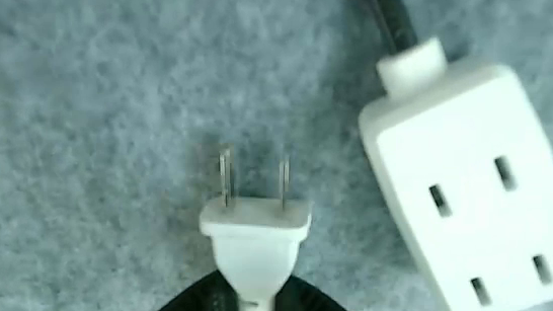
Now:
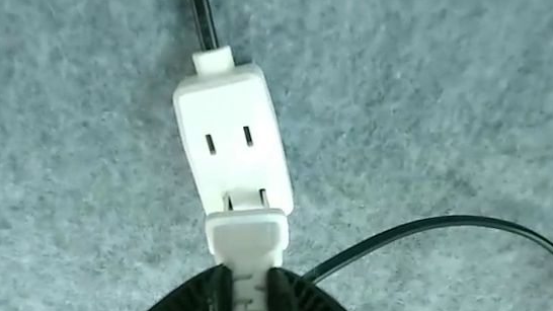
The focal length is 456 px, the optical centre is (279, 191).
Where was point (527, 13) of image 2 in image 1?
out of view
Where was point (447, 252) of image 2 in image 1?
out of view
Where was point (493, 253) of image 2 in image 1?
out of view
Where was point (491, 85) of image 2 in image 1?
out of view
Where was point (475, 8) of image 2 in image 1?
out of view
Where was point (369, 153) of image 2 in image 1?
out of view
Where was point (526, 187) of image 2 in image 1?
out of view
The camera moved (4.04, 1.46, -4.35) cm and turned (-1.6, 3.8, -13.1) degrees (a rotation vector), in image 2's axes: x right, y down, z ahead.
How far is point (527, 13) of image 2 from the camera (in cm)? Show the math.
Match in image 1: out of view, so can't triangulate
Estimated depth ≈ 10.9 cm
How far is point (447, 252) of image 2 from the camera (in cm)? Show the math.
Match in image 1: out of view, so can't triangulate
Estimated depth ≈ 14.0 cm
